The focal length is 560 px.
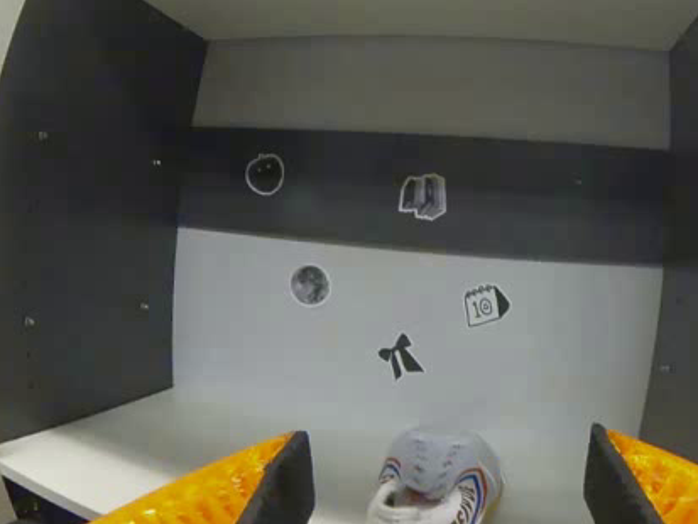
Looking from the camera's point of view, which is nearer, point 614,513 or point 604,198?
point 614,513

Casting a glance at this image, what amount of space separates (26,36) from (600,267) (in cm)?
51.9

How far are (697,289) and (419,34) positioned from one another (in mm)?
363

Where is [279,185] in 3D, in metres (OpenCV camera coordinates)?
(-0.069, -0.083, 0.519)

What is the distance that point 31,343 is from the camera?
0.37 m

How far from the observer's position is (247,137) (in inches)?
20.85

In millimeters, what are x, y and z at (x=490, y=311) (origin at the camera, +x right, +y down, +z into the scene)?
(125, 52, 465)

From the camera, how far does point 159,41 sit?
1.540ft

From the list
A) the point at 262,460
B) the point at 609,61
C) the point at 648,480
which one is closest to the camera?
the point at 648,480

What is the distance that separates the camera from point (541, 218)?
1.475 feet

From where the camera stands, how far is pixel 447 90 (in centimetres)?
47.1

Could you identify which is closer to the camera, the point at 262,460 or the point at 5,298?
the point at 262,460

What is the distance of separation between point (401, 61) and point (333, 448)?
0.42 m

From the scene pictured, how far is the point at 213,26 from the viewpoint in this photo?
1.639 feet

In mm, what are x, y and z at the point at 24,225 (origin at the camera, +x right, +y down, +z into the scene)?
(-251, -24, 358)

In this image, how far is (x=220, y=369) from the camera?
1.793ft

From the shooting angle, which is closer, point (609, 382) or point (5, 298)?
point (5, 298)

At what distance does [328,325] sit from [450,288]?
0.402 feet

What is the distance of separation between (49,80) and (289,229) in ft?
0.89

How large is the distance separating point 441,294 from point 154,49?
0.38m

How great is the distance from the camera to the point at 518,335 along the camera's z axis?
0.46m

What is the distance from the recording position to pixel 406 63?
482 millimetres

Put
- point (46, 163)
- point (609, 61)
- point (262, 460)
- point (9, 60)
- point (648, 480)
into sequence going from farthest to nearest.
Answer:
point (609, 61) → point (46, 163) → point (9, 60) → point (262, 460) → point (648, 480)
